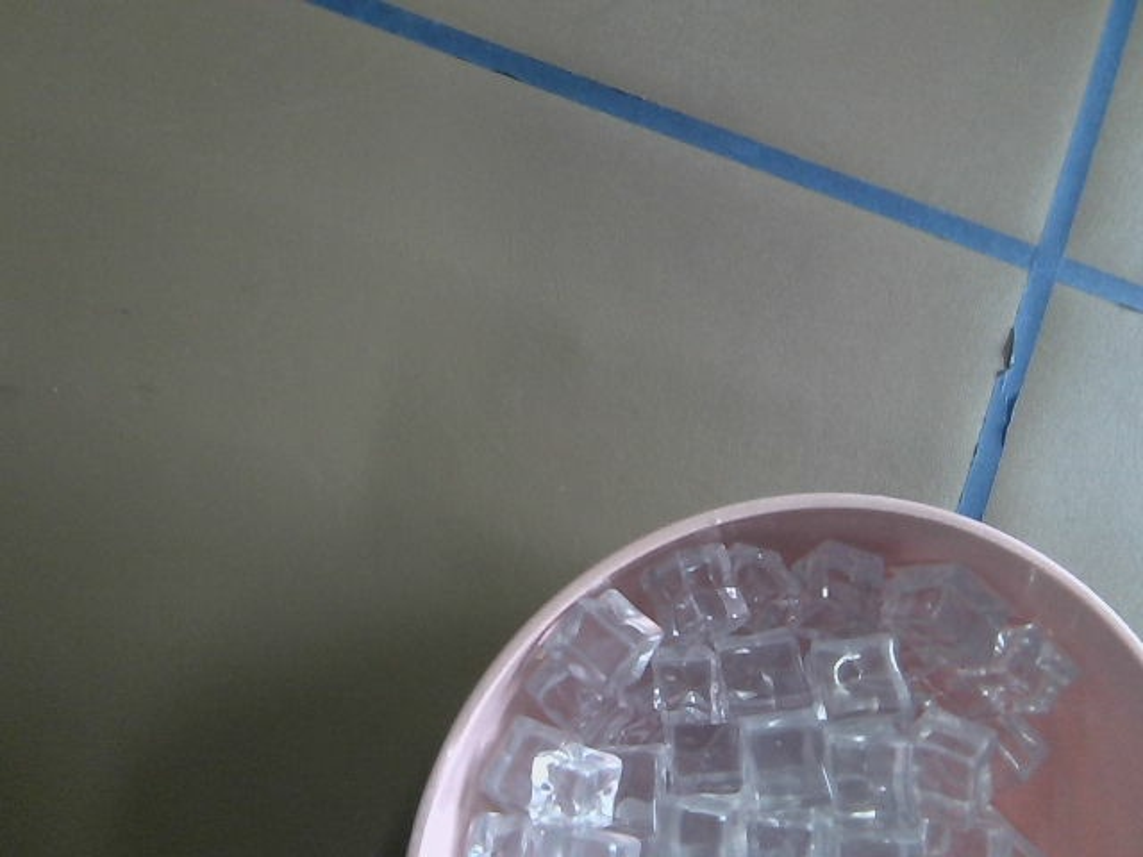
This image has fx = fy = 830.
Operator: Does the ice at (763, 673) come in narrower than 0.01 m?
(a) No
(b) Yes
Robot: a
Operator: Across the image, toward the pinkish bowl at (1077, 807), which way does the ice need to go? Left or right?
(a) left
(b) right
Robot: b
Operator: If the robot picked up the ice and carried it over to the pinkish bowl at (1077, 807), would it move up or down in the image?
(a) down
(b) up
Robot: a
